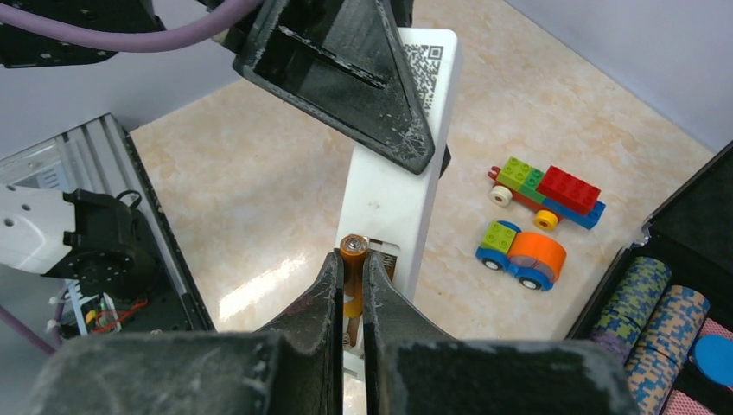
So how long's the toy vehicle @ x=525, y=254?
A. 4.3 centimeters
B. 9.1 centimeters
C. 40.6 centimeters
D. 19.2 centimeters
B
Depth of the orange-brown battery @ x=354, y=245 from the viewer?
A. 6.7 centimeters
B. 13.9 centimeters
B
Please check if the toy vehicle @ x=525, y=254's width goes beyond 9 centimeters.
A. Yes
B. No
B
